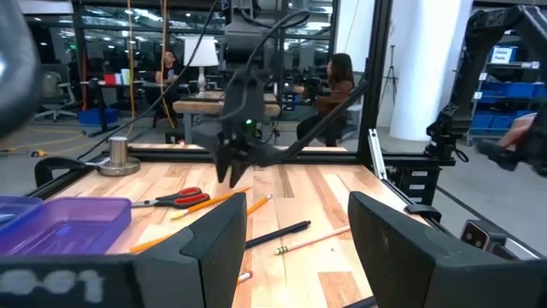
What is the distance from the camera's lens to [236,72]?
1.359 feet

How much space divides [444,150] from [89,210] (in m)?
0.900

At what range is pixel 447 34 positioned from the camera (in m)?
3.736

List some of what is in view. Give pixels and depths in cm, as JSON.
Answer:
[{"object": "table", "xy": [297, 190], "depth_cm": 62.9}]

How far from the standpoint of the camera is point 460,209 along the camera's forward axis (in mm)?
2546

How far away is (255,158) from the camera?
476 mm

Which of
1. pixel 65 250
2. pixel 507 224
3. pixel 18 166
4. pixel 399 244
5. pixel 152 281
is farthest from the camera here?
pixel 18 166

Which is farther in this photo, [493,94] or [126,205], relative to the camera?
[493,94]

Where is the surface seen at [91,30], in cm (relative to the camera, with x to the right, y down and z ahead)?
(-271.3, -186.0, 402.9)

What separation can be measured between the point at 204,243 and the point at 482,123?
19.096ft

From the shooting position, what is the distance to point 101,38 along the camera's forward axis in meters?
4.037

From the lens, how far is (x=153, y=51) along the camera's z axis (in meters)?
4.024

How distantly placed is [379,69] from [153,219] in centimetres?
65.9

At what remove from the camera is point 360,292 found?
34.1cm

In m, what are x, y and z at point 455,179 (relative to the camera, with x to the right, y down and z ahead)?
(2.126, 0.265, 3.244)

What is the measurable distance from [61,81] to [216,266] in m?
5.492

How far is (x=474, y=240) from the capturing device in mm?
400

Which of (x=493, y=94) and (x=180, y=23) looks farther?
(x=493, y=94)
